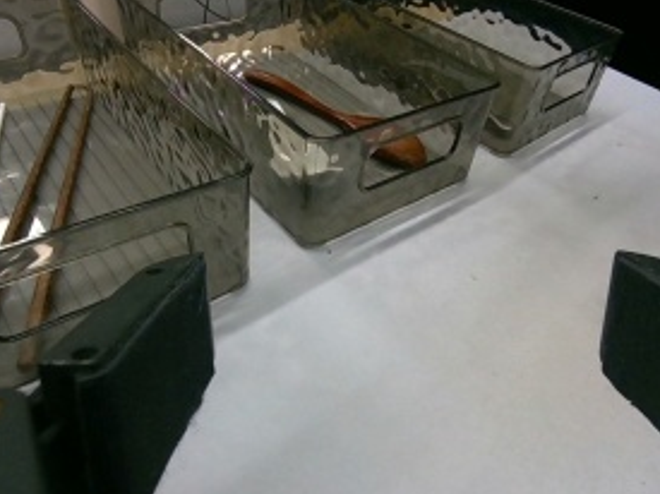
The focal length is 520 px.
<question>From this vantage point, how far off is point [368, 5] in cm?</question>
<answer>44.2 cm.</answer>
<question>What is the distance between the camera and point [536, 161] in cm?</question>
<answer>41.0 cm.</answer>
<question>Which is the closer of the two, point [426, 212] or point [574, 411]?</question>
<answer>Point [574, 411].</answer>
